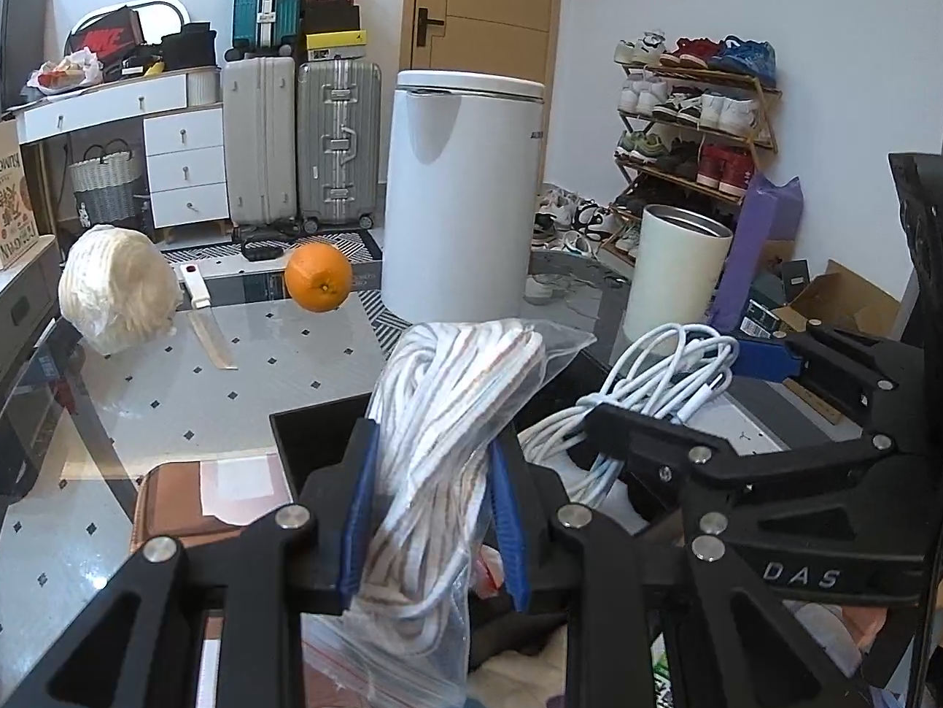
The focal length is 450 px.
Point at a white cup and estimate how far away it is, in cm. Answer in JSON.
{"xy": [676, 268], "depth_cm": 32.9}
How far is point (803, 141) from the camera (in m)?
1.09
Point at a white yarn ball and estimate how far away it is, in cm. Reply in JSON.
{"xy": [118, 290], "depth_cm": 30.4}
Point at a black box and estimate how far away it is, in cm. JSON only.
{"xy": [315, 422], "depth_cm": 19.0}
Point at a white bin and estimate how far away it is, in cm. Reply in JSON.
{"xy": [461, 195], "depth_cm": 35.3}
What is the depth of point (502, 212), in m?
0.37
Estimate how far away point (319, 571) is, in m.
0.07
